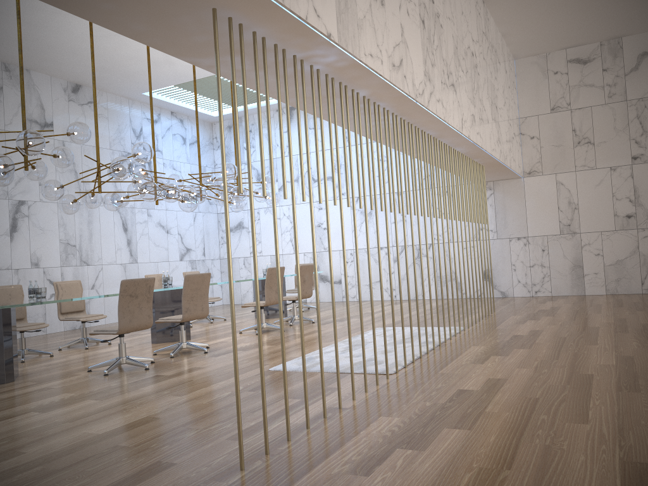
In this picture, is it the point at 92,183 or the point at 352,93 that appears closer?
the point at 352,93

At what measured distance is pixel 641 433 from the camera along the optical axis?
309 centimetres

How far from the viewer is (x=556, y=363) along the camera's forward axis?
5040 millimetres

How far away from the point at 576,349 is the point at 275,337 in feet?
13.1

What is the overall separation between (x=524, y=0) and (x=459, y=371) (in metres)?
6.76

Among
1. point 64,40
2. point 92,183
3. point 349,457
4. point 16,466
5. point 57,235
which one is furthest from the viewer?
point 92,183

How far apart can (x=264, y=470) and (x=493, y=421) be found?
1.48m

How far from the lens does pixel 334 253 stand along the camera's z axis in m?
13.8

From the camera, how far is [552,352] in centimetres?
555

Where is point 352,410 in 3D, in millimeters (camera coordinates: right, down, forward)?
(198, 1175, 3941)

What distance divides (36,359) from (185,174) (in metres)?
7.71

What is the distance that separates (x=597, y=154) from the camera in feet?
36.5

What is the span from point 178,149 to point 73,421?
1081 centimetres

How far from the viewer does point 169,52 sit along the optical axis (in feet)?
12.1

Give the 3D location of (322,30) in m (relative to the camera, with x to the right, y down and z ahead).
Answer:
(-0.01, -1.34, 3.54)

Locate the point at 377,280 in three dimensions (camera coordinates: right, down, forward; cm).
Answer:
(126, 87, 1326)

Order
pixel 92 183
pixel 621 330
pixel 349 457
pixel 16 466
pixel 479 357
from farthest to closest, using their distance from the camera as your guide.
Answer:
pixel 92 183 > pixel 621 330 > pixel 479 357 > pixel 16 466 > pixel 349 457

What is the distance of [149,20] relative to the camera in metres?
3.21

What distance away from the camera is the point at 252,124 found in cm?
1484

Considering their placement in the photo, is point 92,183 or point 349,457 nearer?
point 349,457

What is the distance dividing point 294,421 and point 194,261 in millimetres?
11127

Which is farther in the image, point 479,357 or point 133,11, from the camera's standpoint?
point 479,357

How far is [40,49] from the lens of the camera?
9667mm
